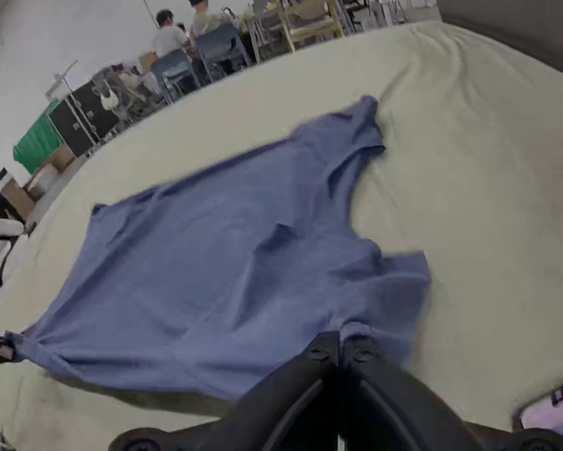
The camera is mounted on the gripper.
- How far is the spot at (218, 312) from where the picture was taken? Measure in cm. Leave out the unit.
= 26.9
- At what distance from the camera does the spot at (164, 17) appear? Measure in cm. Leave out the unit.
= 268.1
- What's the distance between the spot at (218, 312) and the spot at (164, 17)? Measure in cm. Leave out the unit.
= 378.2
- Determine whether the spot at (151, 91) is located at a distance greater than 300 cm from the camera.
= yep
